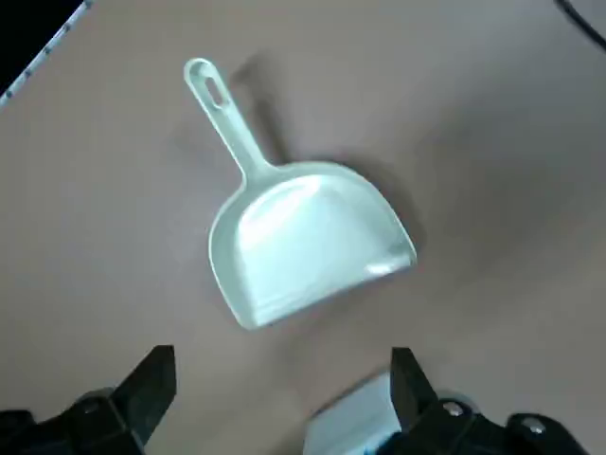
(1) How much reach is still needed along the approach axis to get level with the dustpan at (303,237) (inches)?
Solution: 12.0 inches.
